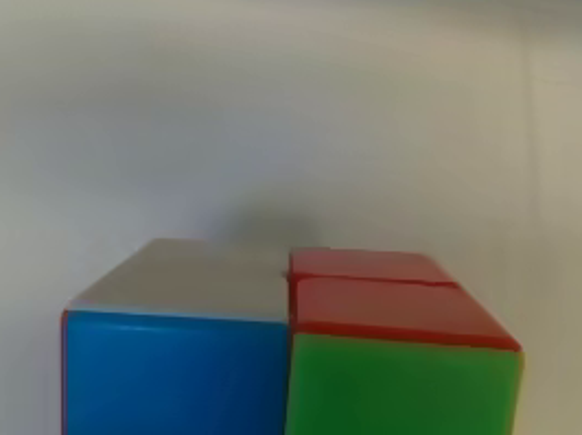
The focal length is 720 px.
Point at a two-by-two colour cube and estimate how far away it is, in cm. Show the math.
Location: (289, 381)
Edge pixels: (67, 381), (513, 405)
Span in the image = √((513 - 67)² + (405 - 381)²) = 447 px
Actual span ≈ 4.7 cm
Depth = focal length · actual span / span in the image = 720 · 4.7 / 447 = 7.6 cm
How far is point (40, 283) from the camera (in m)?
0.17
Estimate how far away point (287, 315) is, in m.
0.08
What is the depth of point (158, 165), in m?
0.18
